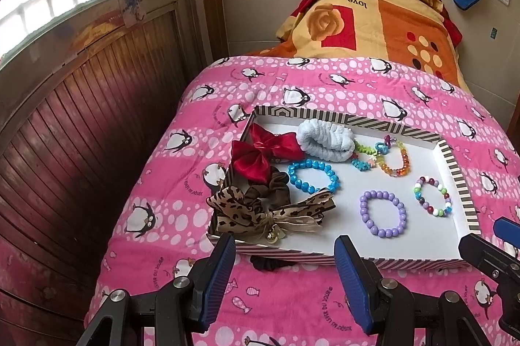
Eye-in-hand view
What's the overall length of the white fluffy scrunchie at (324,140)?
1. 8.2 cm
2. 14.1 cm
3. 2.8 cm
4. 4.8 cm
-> 1.
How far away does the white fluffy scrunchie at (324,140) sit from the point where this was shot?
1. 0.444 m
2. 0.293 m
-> 2.
